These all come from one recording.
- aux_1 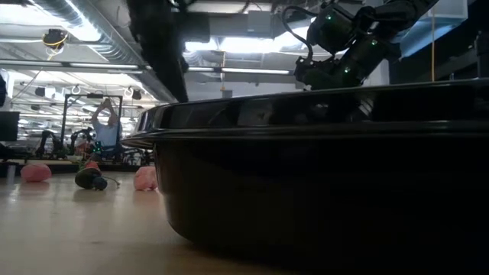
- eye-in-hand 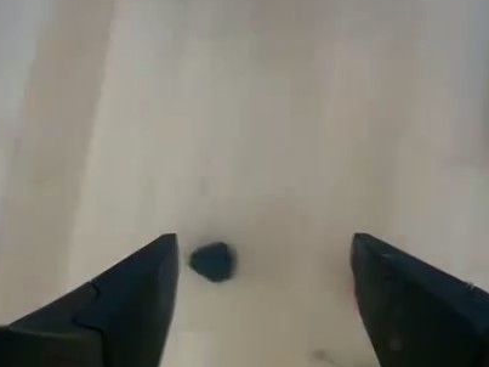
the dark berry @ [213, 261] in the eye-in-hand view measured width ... 3 centimeters
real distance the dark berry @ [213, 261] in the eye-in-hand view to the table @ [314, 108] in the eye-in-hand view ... 11 centimeters
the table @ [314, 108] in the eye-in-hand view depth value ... 24 centimeters
